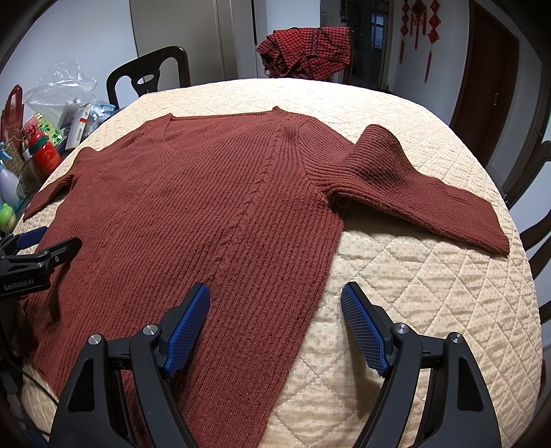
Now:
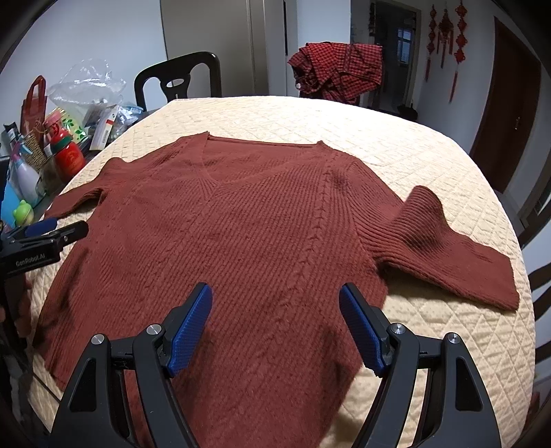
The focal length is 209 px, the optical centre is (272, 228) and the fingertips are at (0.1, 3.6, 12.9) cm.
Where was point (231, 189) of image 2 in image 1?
[186, 154]
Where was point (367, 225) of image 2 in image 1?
[316, 165]
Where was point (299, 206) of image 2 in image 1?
[249, 158]
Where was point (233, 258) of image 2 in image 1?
[181, 208]
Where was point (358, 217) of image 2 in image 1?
[308, 160]
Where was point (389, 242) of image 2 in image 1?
[339, 175]
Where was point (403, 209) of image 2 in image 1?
[355, 146]
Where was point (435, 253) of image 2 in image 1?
[397, 188]
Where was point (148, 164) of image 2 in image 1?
[116, 148]
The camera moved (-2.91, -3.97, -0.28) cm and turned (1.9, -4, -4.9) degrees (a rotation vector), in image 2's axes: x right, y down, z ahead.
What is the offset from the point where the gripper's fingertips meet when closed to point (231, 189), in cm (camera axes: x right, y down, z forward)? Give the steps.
Same point in image 1: (186, 154)
Lens distortion: too large to triangulate
Estimated depth ≈ 21.5 cm
Right of the camera = (x − centre x) × depth / focal length = (231 − 272) × 21.5 / 209 = -4.2 cm
Down from the camera = (y − centre y) × depth / focal length = (189 − 228) × 21.5 / 209 = -4.0 cm
Offset = (right, down, depth) − fingertips = (-4.2, -4.0, 21.5) − (0.1, 3.6, 12.9) = (-4.3, -7.6, 8.6) cm
Between the fingers? no
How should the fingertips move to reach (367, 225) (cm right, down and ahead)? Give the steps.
Same point in image 1: (316, 165)
Lens distortion: small
Without the rotation = (316, 165) rotated by (-1.9, 4, 4.9) degrees = (336, 176)
Shift in y = 176 − 225 = -49 px
Pixels from centre = 176 − 228 = -52 px
Depth = (focal length × move down − pixels from centre × move ahead) / shift = (209 × (-3.97) − (-52) × (-0.28)) / (-49) = (-829.73 − 14.56) / (-49) = -844.29 / (-49) = 17.2 cm
Right of the camera ≈ 8.4 cm
Down from the camera ≈ -0.3 cm
Offset = (right, down, depth) − fingertips = (8.4, -0.3, 17.2) − (0.1, 3.6, 12.9) = (8.3, -3.9, 4.3) cm
Between the fingers? no
